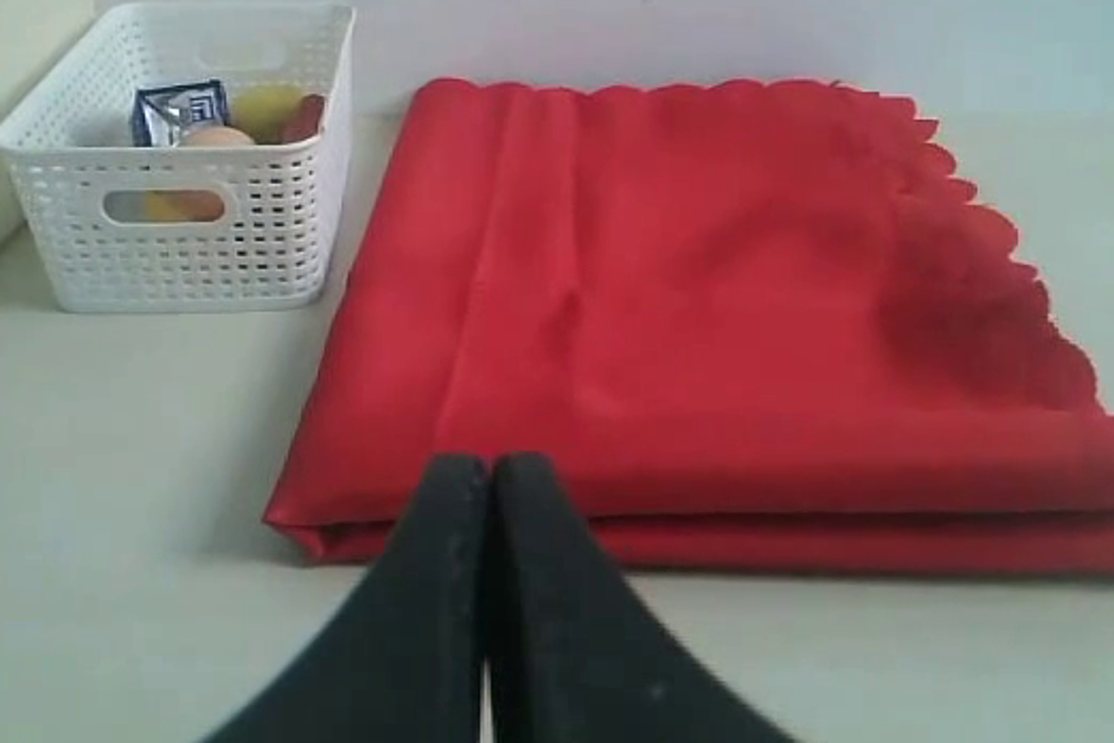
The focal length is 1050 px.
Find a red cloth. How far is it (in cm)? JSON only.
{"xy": [722, 299], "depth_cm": 48.6}
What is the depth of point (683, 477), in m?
0.36
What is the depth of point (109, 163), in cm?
45.6
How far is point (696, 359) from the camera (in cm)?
44.4
